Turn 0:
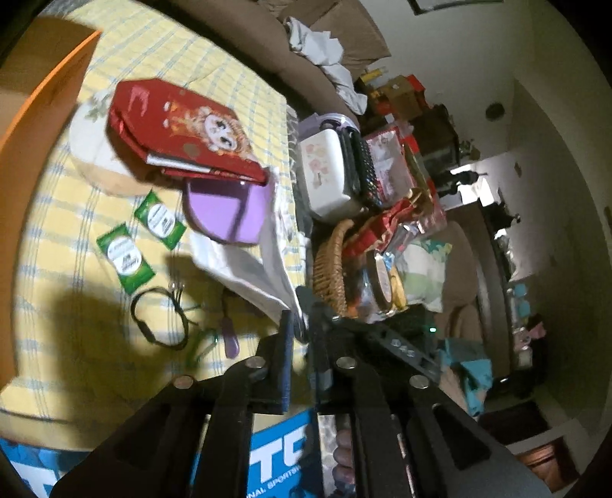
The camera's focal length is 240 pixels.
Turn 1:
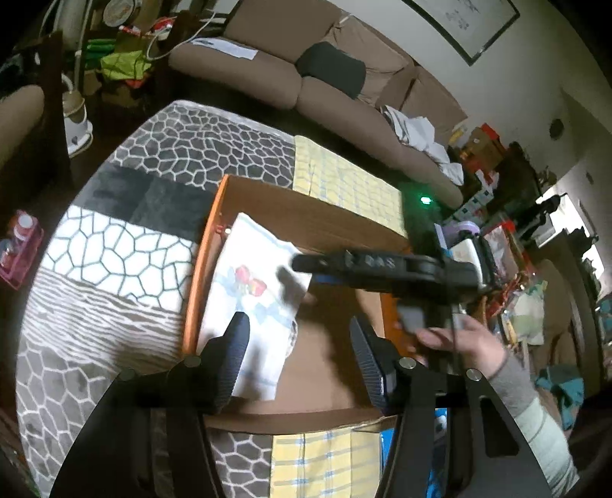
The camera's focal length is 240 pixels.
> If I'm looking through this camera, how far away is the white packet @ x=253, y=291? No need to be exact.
Approximately 0.2 meters.
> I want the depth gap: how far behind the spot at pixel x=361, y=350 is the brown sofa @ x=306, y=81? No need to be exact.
Approximately 0.8 meters.
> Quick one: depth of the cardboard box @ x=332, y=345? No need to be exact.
Approximately 0.3 meters.
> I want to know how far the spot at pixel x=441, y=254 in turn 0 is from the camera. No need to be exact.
Approximately 1.4 meters.
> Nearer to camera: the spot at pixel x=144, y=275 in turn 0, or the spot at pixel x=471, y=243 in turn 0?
The spot at pixel x=144, y=275 in turn 0.
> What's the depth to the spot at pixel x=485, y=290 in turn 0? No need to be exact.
Approximately 1.3 meters.
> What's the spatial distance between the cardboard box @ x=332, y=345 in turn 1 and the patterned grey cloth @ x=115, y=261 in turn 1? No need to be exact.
Approximately 0.3 meters.
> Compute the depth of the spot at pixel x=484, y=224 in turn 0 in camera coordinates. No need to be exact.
Approximately 1.4 meters.
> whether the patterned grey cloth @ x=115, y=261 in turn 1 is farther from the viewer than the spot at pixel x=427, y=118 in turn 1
Nope.
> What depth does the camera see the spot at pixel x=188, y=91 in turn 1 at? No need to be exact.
Approximately 0.8 meters.
